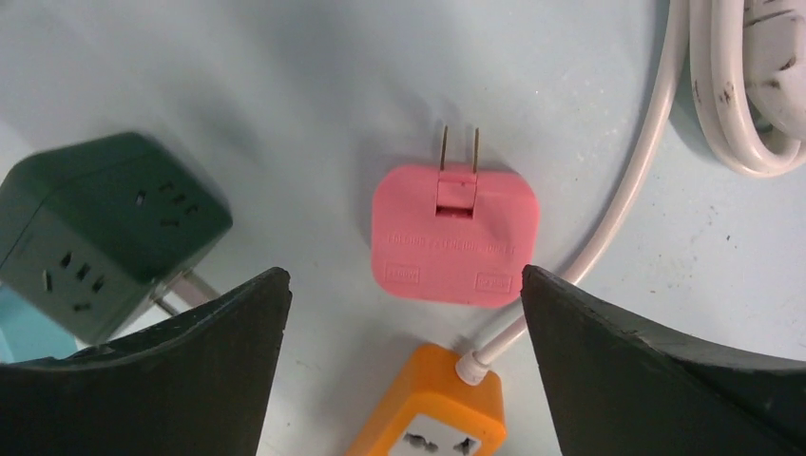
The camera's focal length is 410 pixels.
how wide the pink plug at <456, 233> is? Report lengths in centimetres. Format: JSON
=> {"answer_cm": 6.6}
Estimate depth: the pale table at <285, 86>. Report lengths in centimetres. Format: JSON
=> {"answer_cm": 16.4}
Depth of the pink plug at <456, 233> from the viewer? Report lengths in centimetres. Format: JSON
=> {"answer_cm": 16.3}
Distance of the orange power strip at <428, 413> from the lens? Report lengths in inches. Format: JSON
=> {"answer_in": 7.2}
